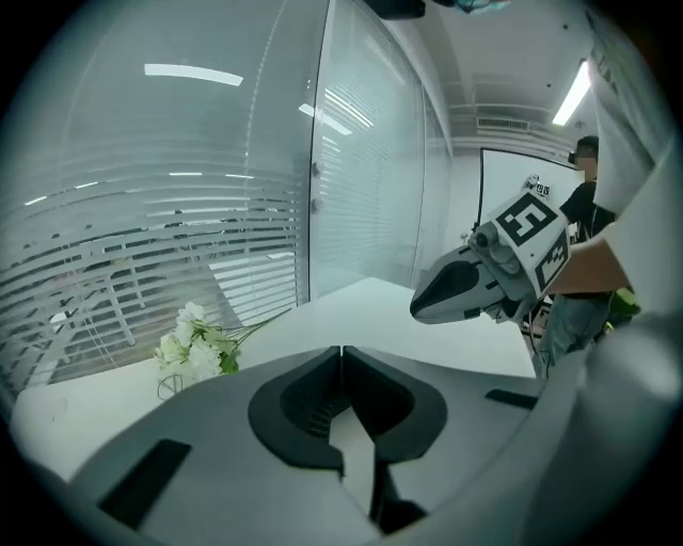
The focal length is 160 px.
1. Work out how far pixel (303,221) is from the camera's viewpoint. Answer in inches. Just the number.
16.0
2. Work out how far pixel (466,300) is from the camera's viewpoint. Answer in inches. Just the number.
5.5
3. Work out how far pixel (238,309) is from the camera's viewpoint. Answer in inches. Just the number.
12.3
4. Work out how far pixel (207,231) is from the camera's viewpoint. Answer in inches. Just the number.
9.7
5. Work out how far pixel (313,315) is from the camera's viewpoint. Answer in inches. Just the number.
14.9
